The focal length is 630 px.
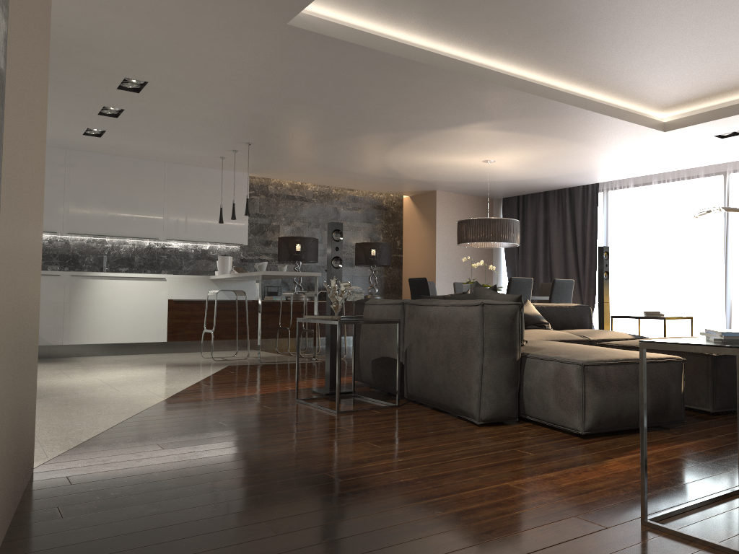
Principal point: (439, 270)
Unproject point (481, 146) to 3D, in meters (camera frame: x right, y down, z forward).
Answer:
(0.50, -1.45, 7.39)

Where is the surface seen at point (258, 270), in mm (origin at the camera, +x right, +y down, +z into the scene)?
(-2085, -6, 7298)

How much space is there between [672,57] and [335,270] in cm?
322

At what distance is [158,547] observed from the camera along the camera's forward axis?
1.73 metres

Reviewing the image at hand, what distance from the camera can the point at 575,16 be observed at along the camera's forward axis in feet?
14.6

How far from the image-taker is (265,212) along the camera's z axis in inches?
377

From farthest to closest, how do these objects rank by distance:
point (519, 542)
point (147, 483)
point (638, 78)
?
point (638, 78), point (147, 483), point (519, 542)

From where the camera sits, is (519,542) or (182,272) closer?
(519,542)

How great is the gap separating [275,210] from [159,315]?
2.47 meters

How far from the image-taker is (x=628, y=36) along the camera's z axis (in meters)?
4.78

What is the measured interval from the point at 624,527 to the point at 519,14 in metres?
3.59

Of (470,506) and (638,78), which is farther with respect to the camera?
(638,78)

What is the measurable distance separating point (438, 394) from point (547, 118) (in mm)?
3500

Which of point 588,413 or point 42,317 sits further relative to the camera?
point 42,317

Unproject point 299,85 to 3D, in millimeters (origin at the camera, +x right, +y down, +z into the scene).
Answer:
(-1178, -1567, 5368)

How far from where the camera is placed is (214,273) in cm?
906

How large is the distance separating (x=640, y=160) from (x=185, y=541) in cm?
742

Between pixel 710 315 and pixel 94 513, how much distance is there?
827 cm

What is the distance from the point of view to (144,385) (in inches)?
197

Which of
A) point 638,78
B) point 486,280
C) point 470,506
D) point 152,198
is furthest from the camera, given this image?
point 486,280

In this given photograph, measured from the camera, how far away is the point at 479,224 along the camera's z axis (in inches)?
306

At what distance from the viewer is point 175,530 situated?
186 centimetres

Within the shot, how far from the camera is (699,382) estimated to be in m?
3.89
